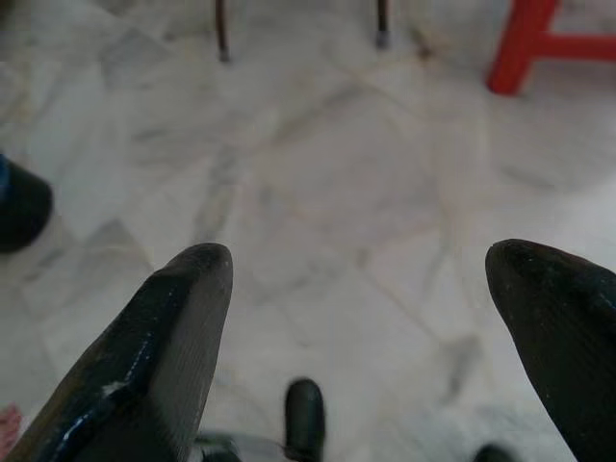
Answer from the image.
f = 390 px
**150 centimeters: is the spot at (27, 307) farther than that from the camera? True or false?**
false

**How far away from the viewer does the spot at (421, 146) sit? I need it in centimeters.**
84.6

**Range to the spot at (326, 205)? I need it in centimeters.**
84.5

**what is distance between the spot at (546, 110) and the spot at (27, 307)
I need it in centimeters.**
135.5

**Which of these two is further from the camera: the spot at (526, 294), the spot at (365, 292)?**
spot at (365, 292)

**Can you tell me which is farther away, the spot at (546, 110) or the spot at (156, 141)?**
spot at (156, 141)

**Calculate the distance from the spot at (365, 292) to the spot at (421, 146). I need it in centimeters.**
34.6

**what is distance between the spot at (326, 205) and the spot at (156, 141)
I need it in centimeters.**
52.0

